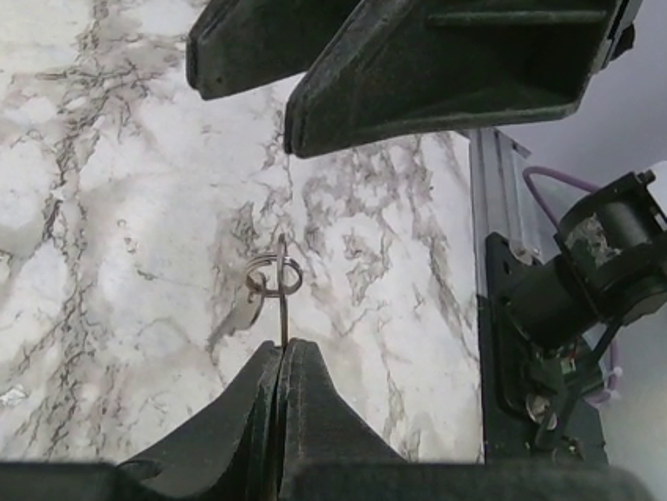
* **farther target (the spot at (625, 243), the spot at (81, 155)):** the spot at (625, 243)
* **nearest pick (the spot at (392, 63), the spot at (202, 470)):** the spot at (202, 470)
* **distance camera to the spot at (508, 330):** 50.2 cm
* **farther item, the spot at (114, 256) vs the spot at (652, 377):** the spot at (652, 377)
